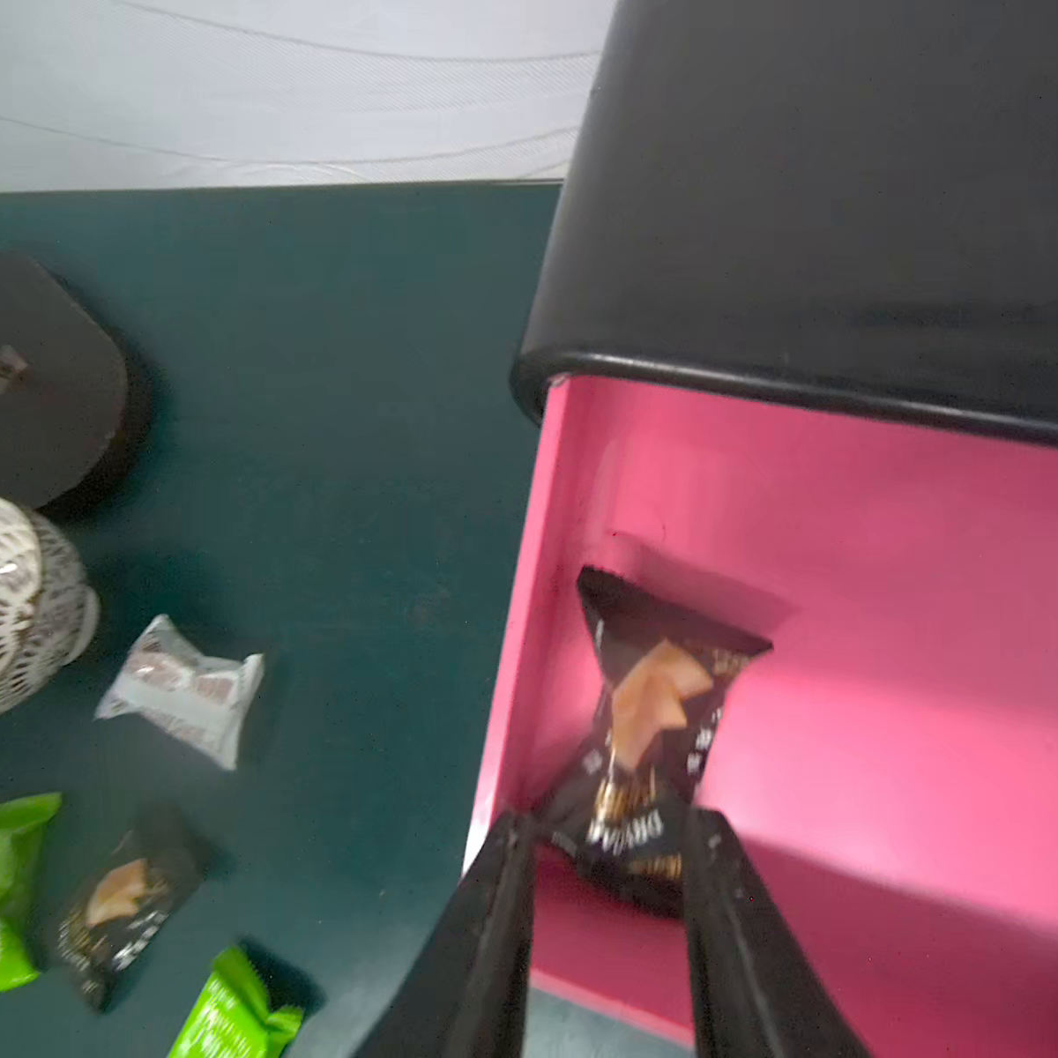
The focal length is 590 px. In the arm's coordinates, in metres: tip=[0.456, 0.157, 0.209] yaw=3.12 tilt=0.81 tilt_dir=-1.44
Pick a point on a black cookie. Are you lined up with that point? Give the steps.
Black cookie: pixel (657, 725)
Where the gripper would land, going straight down: (630, 809)
Offset right in the image ≈ 0.008 m
Offset up in the image ≈ 0.020 m
Image right, in the arm's axes = (cos(yaw), sin(yaw)) = (cos(3.12), sin(3.12)) = (-1.000, 0.022)
Image up, in the arm's axes = (-sin(yaw), cos(yaw)) = (-0.022, -1.000)
Move = offset right × image right + offset up × image up = 0.008 × (-1.000, 0.022) + 0.020 × (-0.022, -1.000) = (-0.008, -0.020) m
New position = tip + move = (0.456, 0.157) + (-0.008, -0.020) = (0.448, 0.137) m
Length of the move = √((-0.008)² + (-0.020)²) = 0.022 m
Lined up (within 0.02 m)? 0.022 ≥ 0.02, so no
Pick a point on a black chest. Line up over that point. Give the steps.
Black chest: pixel (964, 185)
Where the gripper would land, going straight down: (630, 809)
Offset right in the image ≈ 0.086 m
Offset up in the image ≈ 0.134 m
Image right, in the arm's axes = (cos(yaw), sin(yaw)) = (cos(3.12), sin(3.12)) = (-1.000, 0.022)
Image up, in the arm's axes = (-sin(yaw), cos(yaw)) = (-0.022, -1.000)
Move = offset right × image right + offset up × image up = 0.086 × (-1.000, 0.022) + 0.134 × (-0.022, -1.000) = (-0.089, -0.132) m
New position = tip + move = (0.456, 0.157) + (-0.089, -0.132) = (0.367, 0.025) m
Length of the move = √((-0.089)² + (-0.132)²) = 0.159 m
Lined up before the move (within 0.02 m)? 0.159 ≥ 0.02, so no
